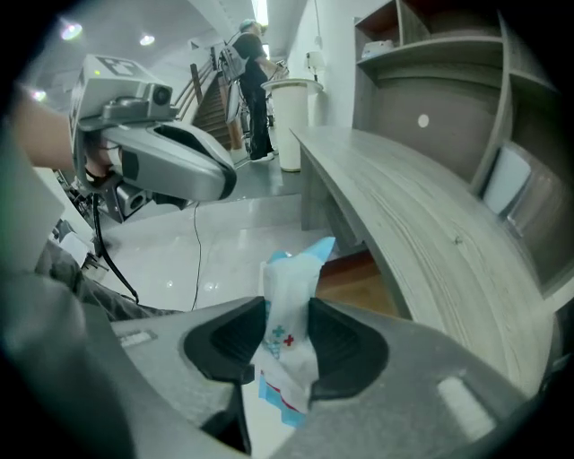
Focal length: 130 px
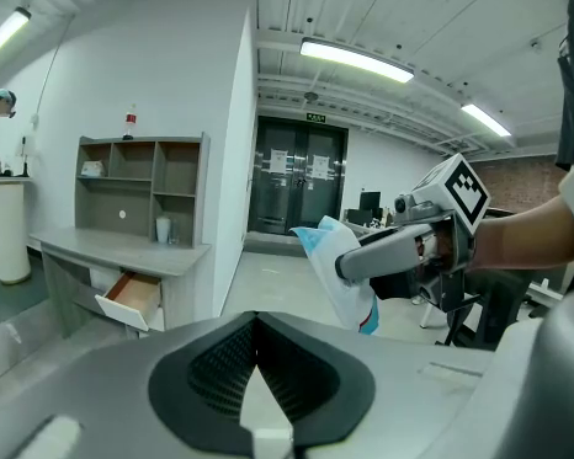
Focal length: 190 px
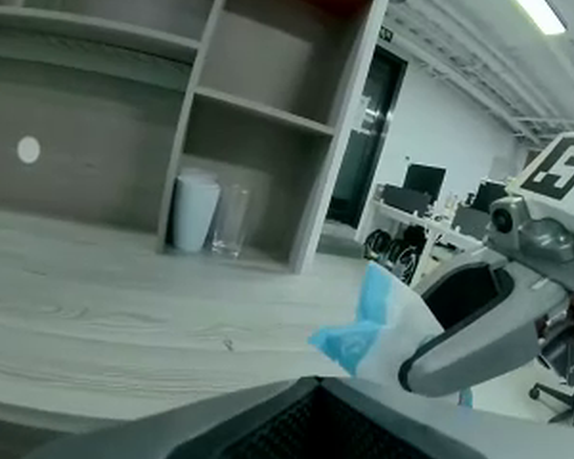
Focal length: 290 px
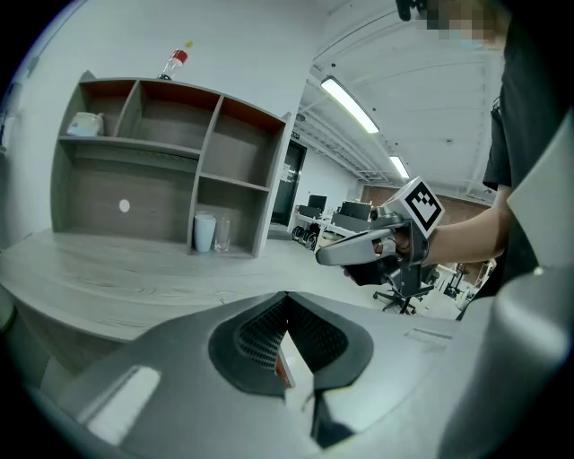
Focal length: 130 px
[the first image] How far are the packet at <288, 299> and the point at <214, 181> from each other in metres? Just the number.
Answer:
0.090
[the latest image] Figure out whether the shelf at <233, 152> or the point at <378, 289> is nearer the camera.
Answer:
shelf at <233, 152>
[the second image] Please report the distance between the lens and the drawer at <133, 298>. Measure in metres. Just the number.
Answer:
0.581
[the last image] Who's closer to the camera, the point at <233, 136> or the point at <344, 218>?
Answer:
point at <233, 136>
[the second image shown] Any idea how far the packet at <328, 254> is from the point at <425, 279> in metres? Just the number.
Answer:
0.131
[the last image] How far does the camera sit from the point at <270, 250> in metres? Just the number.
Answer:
2.611
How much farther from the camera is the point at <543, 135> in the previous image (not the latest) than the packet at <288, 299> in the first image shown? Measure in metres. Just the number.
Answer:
3.547
